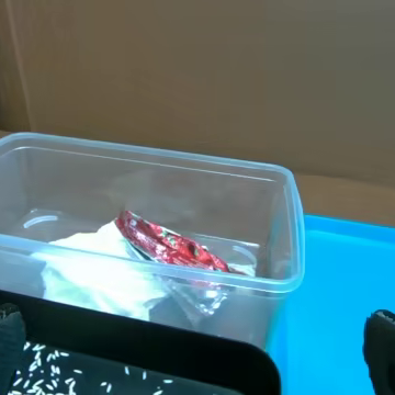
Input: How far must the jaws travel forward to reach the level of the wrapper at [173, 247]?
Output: 20 cm in the pointing direction.
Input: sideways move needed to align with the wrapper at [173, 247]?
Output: It comes to 2 cm to the left.
